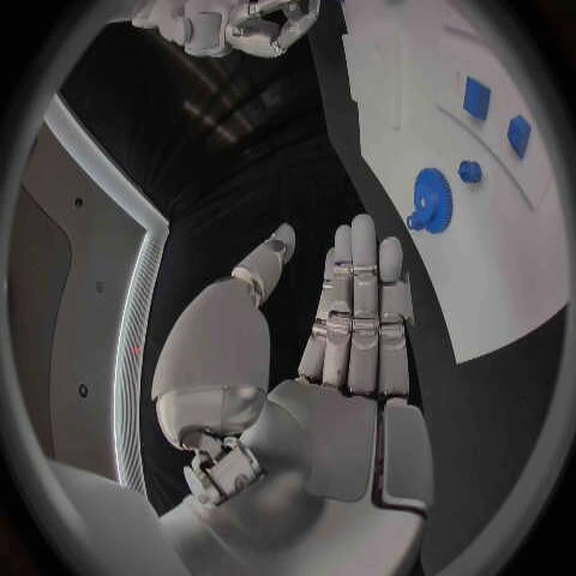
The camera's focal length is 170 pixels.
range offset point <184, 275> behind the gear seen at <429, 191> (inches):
36.9
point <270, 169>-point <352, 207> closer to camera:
point <352, 207>
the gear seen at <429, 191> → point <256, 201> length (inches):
41.1
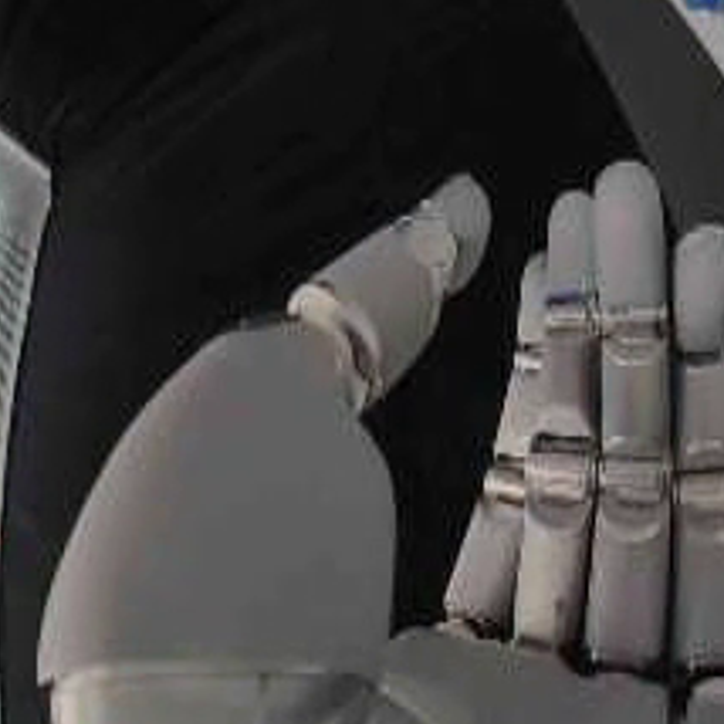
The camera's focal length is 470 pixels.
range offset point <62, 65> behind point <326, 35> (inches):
8.8
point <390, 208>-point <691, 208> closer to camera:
point <691, 208>
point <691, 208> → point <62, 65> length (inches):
65.0
